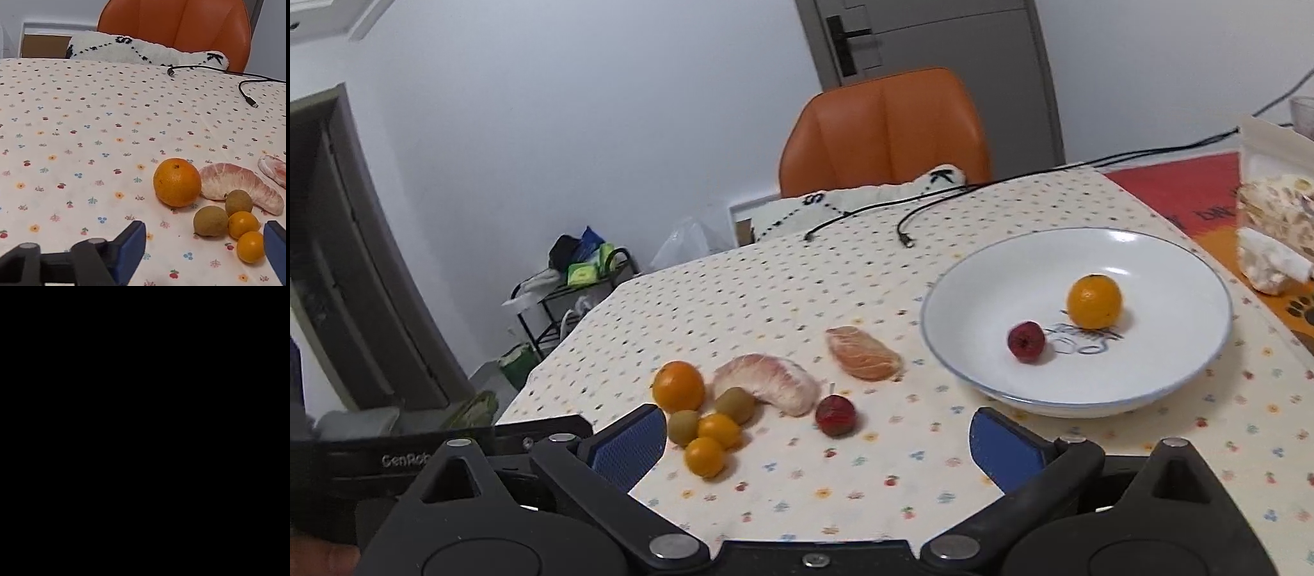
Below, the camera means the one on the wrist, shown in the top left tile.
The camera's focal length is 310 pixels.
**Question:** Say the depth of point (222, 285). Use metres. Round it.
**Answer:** Looks like 0.20 metres.

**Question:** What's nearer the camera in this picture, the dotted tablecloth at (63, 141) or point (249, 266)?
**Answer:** Point (249, 266) is nearer.

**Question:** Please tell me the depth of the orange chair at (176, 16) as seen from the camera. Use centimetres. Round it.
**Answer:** Maybe 94 centimetres.

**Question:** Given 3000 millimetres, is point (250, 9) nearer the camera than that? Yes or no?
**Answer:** Yes

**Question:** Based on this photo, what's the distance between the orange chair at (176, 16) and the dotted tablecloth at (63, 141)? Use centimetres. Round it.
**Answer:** ~76 centimetres

